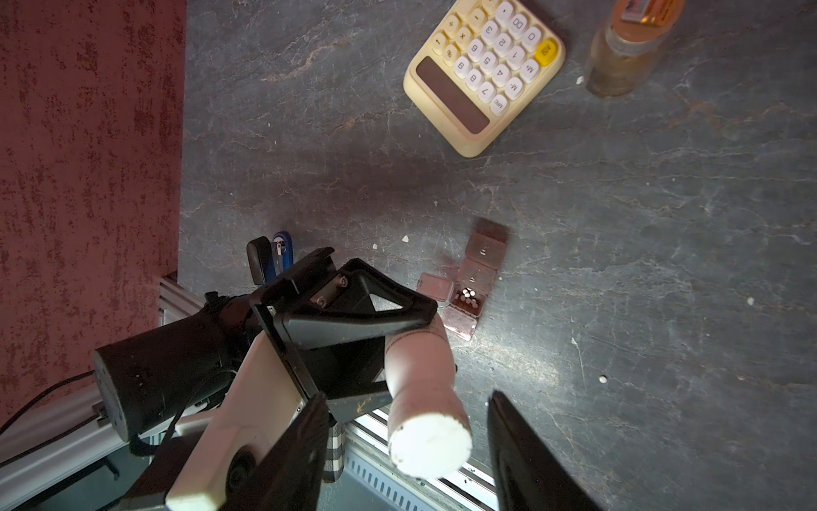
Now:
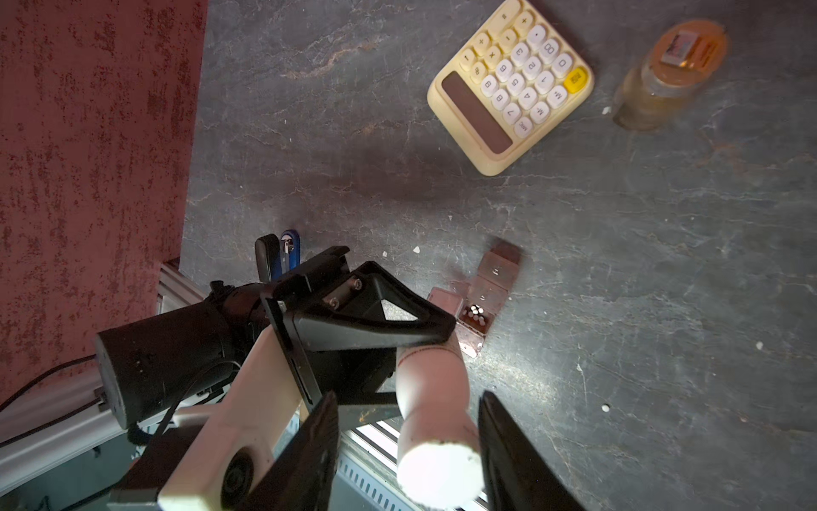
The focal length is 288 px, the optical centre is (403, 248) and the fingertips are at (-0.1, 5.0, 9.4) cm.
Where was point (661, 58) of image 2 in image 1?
[621, 16]
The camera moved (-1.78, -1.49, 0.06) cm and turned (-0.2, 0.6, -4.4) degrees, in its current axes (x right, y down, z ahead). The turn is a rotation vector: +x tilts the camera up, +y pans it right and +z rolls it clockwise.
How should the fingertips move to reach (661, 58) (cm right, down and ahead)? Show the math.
In image 1: (621, 16)
Lens distortion: small
Without the rotation = (621, 16) rotated by (0.2, -0.6, 4.4) degrees = (634, 33)
Parallax in x = 634 − 661 = -27 px
Pixels from centre = 634 − 403 = 231 px
Depth = (focal length × move right − pixels from centre × move ahead) / parallax = (288 × (-1.78) − 231 × 0.06) / (-27) = (-512.64 − 13.86) / (-27) = -526.5 / (-27) = 19.5 cm
Right of the camera ≈ 17.5 cm
Down from the camera ≈ -12.1 cm
From the fingertips = (right, down, depth) − fingertips = (17.5, -12.1, 19.5) − (-0.1, 5.0, 9.4) = (17.6, -17.1, 10.1) cm
Would closing now pinch that exact spot? no
